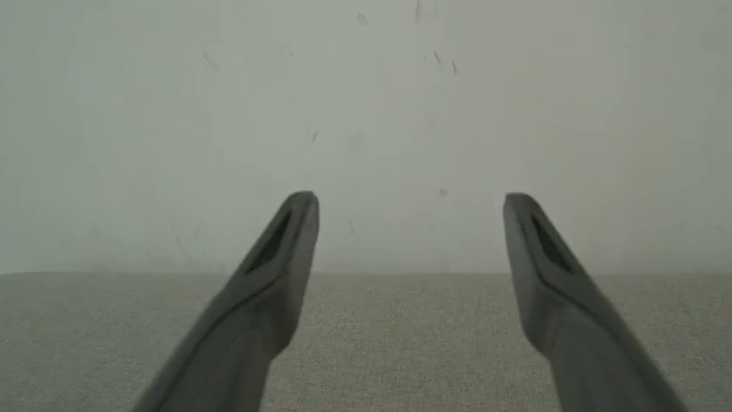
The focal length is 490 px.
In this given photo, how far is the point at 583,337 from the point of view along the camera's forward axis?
0.239ft

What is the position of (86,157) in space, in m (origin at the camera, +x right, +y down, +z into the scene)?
(-0.387, -0.069, 0.707)

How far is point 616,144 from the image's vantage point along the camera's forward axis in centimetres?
50.6

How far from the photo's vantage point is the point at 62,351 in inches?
17.69

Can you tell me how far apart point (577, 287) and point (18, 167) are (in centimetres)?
86.5

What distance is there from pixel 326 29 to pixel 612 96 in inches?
12.64

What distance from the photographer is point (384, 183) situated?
0.602 meters

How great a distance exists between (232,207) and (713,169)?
1.922 ft

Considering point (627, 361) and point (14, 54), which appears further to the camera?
point (14, 54)

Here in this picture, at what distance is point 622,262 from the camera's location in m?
0.562

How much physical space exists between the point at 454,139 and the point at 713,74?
0.277 m

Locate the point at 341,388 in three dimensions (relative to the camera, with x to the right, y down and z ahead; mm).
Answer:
(-16, 125, 355)

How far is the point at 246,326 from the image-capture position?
0.083 metres

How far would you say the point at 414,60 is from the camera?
52.5cm

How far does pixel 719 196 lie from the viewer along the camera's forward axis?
499mm

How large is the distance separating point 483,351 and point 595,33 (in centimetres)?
33.2

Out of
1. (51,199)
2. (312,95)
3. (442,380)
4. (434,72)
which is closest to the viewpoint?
(442,380)

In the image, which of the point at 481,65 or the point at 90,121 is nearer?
the point at 481,65

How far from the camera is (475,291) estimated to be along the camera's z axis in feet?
1.482

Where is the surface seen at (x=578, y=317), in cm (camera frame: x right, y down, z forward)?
(3.3, 1.7, 7.5)

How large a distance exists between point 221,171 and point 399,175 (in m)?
0.239

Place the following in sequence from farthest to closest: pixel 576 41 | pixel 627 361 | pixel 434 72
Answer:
pixel 434 72, pixel 576 41, pixel 627 361

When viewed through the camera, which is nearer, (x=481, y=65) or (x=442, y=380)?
(x=442, y=380)
